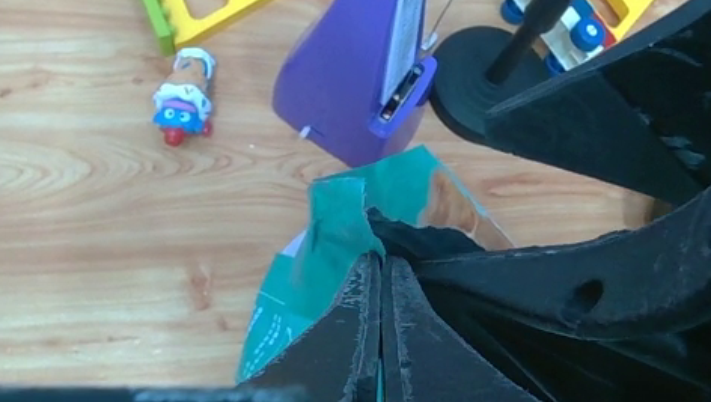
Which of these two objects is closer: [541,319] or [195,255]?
[541,319]

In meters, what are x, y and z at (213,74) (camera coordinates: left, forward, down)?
(0.114, 0.528, -0.102)

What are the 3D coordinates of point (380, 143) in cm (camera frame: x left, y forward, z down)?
(-1.9, 47.1, -4.1)

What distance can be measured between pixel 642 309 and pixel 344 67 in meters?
0.358

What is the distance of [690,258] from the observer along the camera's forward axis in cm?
7.7

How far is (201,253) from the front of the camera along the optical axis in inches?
19.15

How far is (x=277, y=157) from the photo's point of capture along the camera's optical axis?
20.34 inches

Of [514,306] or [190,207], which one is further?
[190,207]

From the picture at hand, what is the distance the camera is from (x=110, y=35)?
52.6cm

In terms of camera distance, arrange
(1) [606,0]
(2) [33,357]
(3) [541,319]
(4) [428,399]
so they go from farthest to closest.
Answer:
(1) [606,0] → (2) [33,357] → (3) [541,319] → (4) [428,399]

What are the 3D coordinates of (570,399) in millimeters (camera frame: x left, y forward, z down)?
(-39, 116, 36)

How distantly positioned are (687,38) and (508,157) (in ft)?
1.331

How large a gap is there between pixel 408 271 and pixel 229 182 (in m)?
0.389

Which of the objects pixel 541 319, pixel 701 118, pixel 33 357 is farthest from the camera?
pixel 33 357

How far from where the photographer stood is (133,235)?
0.483 meters

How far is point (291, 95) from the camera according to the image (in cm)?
48.9

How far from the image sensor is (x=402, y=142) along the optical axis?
513mm

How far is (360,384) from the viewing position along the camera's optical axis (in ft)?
0.261

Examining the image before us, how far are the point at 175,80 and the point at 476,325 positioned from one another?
0.408m

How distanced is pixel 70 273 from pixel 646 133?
415mm

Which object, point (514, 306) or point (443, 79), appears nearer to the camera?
point (514, 306)

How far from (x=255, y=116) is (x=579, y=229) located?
0.282m

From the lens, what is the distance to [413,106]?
0.475m
